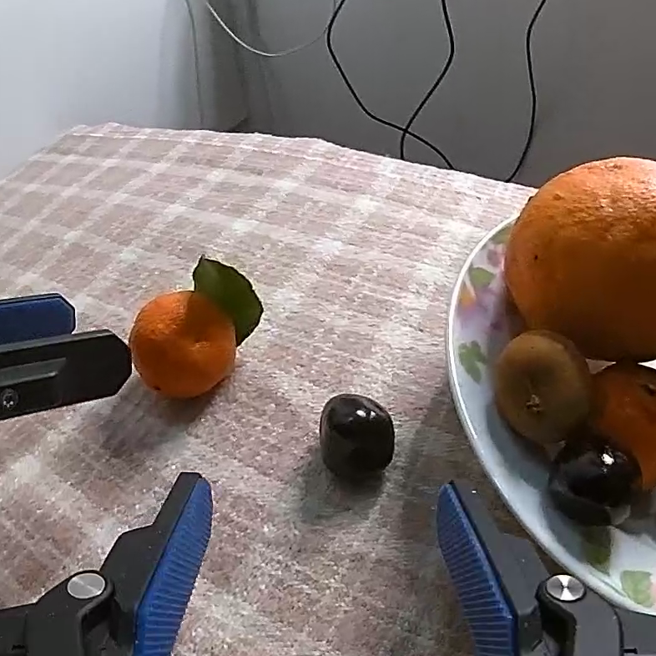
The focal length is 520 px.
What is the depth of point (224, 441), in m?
0.17
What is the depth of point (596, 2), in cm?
34.1
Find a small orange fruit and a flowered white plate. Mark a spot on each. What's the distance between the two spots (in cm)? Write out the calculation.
Small orange fruit: at (183, 340), depth ≈ 16.2 cm
Flowered white plate: at (638, 562), depth ≈ 10.4 cm
Gap in the image plane ≈ 13.7 cm
Depth gap = 16.2 - 10.4 = 5.8 cm
Distance = √(gap in the image plane² + depth gap²) = √(13.7² + 5.8²) = 14.9 cm
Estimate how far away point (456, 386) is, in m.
0.13
